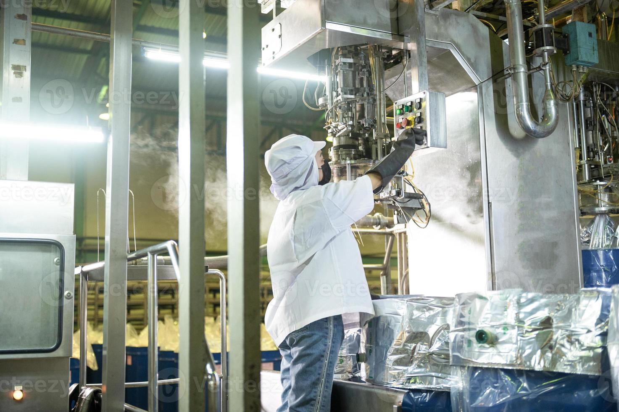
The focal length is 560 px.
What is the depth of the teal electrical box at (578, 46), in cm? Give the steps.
Edge pixels: (579, 21), (579, 65)
Real span ≈ 26.5 cm
Span in pixels = 65 − 21 = 44 px
Depth = focal length × real span ÷ span in pixels = 560 × 26.5 ÷ 44 = 337.3 cm
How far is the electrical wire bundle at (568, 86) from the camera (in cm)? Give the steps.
Edge pixels: (550, 62), (574, 99)
Real span ≈ 26.1 cm
Span in pixels = √((574 − 550)² + (99 − 62)²) = 44 px
Depth = focal length × real span ÷ span in pixels = 560 × 26.1 ÷ 44 = 332.2 cm
